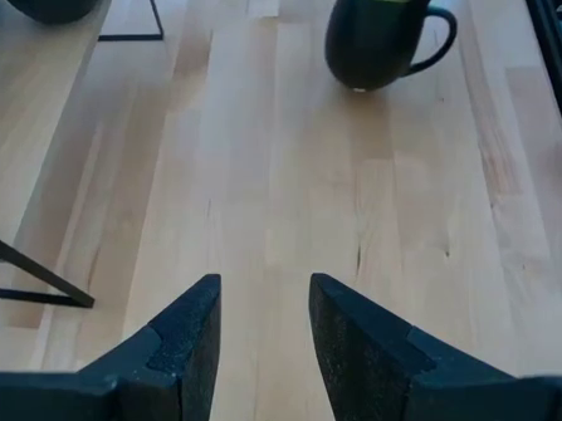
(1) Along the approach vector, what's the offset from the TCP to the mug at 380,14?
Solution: 0.352 m forward.
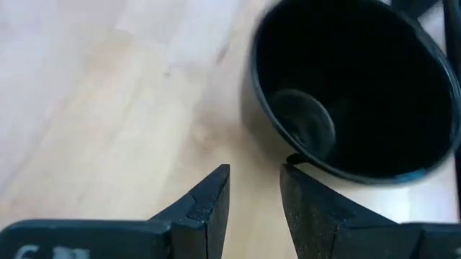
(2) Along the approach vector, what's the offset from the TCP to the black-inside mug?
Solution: 0.068 m forward.
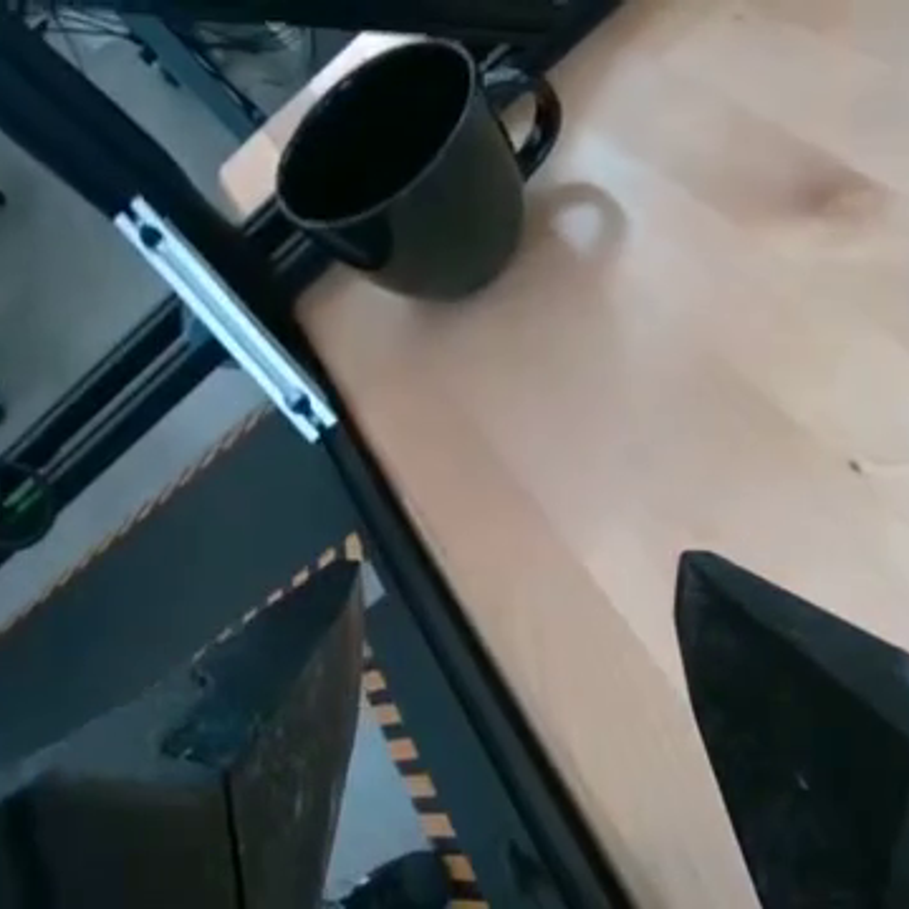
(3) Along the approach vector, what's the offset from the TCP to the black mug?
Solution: 0.345 m forward.
